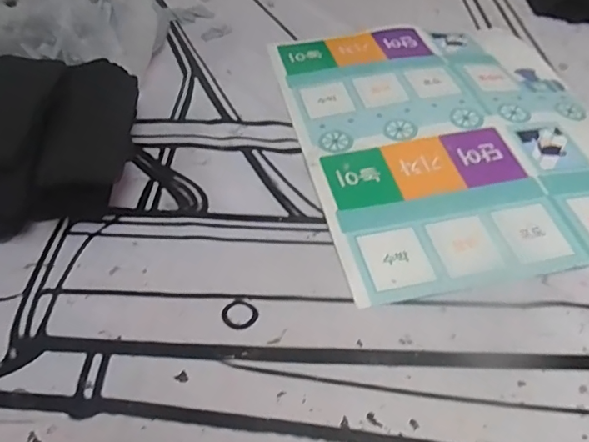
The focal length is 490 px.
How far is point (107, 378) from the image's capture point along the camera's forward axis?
38.3 centimetres

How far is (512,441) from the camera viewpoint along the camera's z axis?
0.346m

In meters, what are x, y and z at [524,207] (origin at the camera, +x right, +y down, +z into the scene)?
(0.238, -0.013, 0.498)

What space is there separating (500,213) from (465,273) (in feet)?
0.293

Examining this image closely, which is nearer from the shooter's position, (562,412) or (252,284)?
(562,412)

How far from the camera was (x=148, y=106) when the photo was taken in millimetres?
648

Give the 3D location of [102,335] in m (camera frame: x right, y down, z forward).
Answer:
(-0.161, 0.097, 0.413)

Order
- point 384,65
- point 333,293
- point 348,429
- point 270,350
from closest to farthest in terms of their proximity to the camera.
point 348,429
point 270,350
point 333,293
point 384,65

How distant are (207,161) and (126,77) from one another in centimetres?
12.7

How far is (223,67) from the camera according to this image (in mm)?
693

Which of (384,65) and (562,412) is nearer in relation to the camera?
(562,412)

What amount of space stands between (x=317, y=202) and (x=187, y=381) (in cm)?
22.5

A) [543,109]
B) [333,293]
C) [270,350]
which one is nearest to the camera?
[270,350]

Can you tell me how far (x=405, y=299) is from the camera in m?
0.432

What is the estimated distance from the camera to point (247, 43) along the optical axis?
0.746m

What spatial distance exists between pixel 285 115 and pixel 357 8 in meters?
0.338

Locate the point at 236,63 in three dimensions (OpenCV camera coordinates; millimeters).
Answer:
(-81, -221, 707)

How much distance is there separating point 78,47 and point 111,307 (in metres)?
0.362

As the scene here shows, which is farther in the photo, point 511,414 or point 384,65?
point 384,65

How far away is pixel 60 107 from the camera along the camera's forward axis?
0.497 meters

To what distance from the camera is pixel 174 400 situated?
1.214ft

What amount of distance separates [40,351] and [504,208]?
1.477 ft

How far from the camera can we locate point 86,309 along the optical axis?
42.9 centimetres
